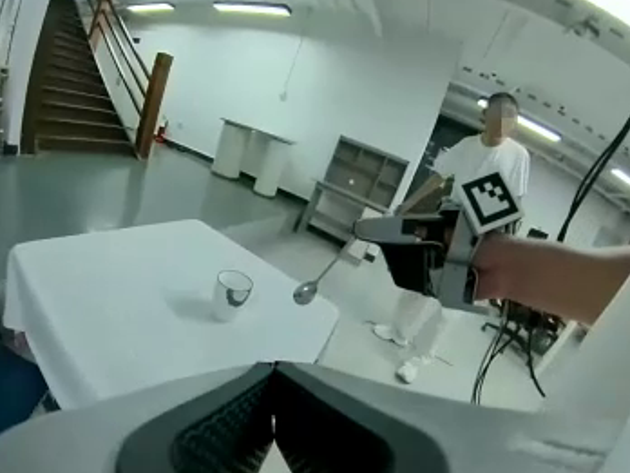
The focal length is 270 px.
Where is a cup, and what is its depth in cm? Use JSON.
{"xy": [232, 287], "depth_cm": 57.0}
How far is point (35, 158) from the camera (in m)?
1.95
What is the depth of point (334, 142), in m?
3.32
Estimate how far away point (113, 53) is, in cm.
316.8
